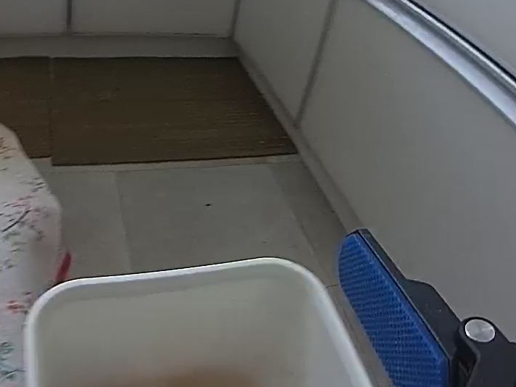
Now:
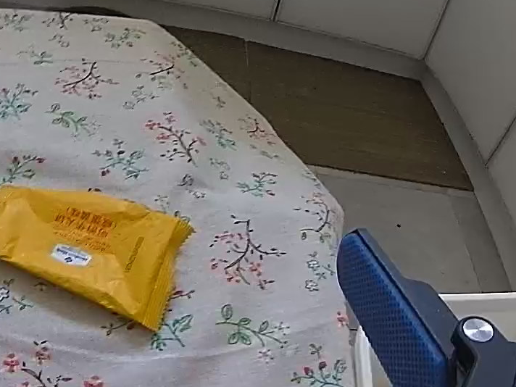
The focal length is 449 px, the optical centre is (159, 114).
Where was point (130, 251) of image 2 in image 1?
out of view
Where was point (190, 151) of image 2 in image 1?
out of view
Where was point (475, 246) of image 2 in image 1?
[302, 208]
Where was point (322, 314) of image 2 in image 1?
out of view
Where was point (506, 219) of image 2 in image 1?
[329, 174]
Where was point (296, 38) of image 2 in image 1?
[97, 45]
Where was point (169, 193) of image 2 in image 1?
out of view
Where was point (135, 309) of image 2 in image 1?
out of view
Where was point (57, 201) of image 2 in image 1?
out of view
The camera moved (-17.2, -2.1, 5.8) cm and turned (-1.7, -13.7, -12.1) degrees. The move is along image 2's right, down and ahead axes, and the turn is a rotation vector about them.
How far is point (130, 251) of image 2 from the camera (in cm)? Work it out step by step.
In image 1: out of view, so can't triangulate
Depth by eye ≈ 25.6 cm
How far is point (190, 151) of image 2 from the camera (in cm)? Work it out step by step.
In image 1: out of view, so can't triangulate
Depth by eye ≈ 34.6 cm
